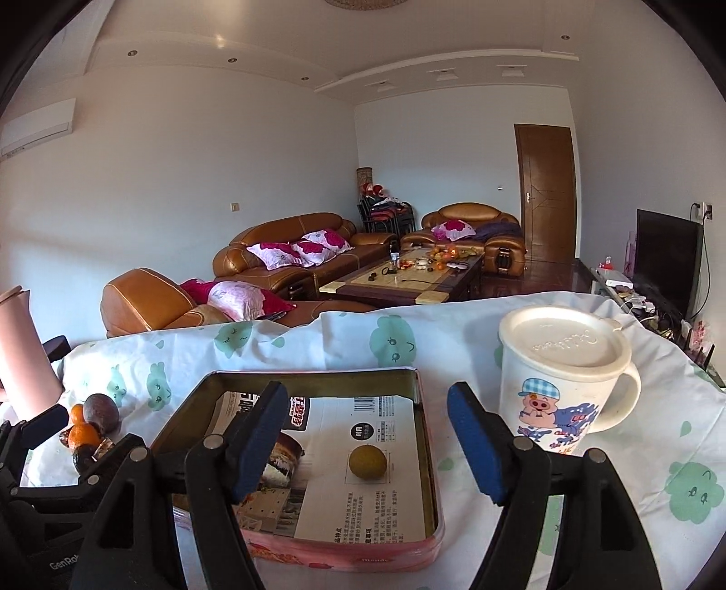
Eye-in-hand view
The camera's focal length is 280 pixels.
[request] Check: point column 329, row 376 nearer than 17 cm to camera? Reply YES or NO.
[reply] NO
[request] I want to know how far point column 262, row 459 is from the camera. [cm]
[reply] 7
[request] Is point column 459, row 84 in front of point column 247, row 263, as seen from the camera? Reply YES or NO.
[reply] NO
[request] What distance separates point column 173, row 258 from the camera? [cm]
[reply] 205
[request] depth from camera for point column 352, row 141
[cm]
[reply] 408
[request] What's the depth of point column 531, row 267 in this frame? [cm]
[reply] 341
